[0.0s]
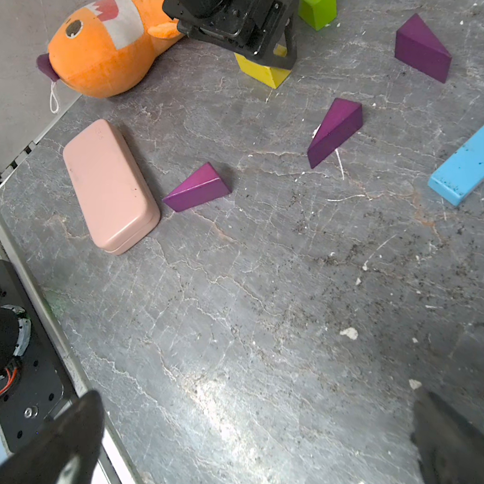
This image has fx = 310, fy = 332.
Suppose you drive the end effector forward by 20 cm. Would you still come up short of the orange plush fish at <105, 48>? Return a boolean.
True
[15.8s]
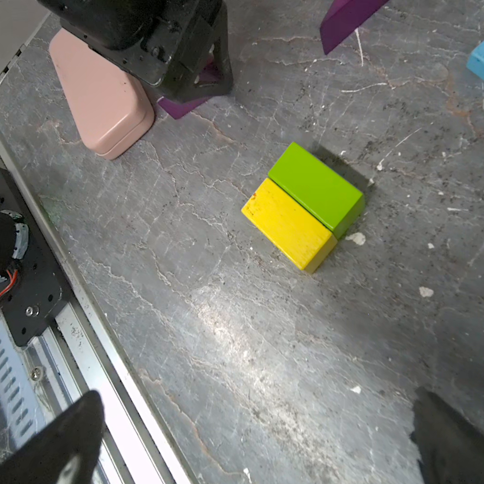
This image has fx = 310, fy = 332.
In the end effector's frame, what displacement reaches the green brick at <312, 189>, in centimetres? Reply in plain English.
2.9 cm to the right, 1.7 cm up and 13.0 cm forward from the fingertips.
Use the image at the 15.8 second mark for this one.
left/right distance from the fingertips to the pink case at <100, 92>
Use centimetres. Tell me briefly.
15.8 cm to the left or so.
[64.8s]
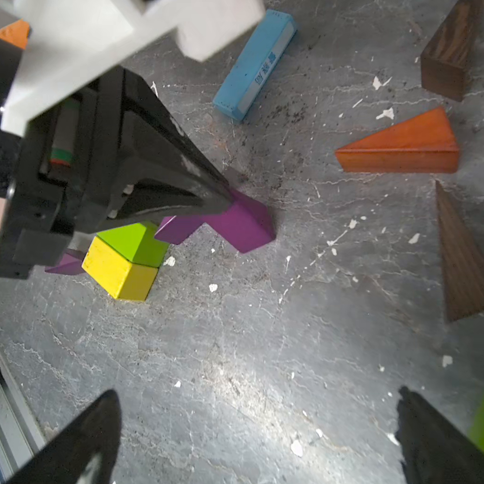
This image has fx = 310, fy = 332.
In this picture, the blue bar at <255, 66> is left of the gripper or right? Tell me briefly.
Left, that's it.
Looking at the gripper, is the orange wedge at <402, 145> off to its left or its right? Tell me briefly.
Right, that's it.
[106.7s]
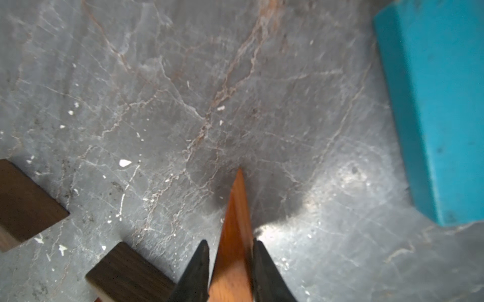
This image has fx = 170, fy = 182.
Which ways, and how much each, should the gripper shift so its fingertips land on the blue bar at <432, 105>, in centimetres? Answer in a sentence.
You'd move 7.6 cm to the right, 7.3 cm up and 0.4 cm forward.
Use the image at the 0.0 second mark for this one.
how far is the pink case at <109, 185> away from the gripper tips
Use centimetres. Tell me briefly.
Approximately 30.8 cm.
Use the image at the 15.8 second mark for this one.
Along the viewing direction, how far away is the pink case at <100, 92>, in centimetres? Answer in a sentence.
It's 29.7 cm away.
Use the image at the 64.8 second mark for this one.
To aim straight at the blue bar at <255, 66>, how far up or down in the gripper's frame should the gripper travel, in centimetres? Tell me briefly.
Approximately 8.3 cm up.
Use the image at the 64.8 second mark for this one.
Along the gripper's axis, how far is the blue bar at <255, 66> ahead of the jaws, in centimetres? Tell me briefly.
Roughly 21.9 cm ahead of the tips.
